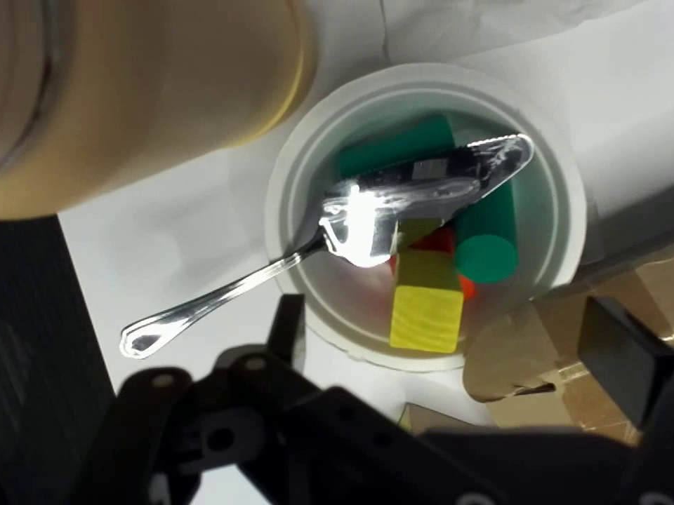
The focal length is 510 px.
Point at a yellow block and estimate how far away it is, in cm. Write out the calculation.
Location: (428, 299)
Edges: (394, 298), (463, 304)
Size in the image = √((463 − 394)² + (304 − 298)²) = 69 px
Real size ≈ 2.9 cm
Depth = focal length × real size ÷ size in the image = 510 × 2.9 ÷ 69 = 21.4 cm
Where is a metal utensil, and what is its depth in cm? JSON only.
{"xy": [387, 205], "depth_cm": 25.4}
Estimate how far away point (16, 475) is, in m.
1.58
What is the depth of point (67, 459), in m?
1.54
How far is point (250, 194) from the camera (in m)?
0.31
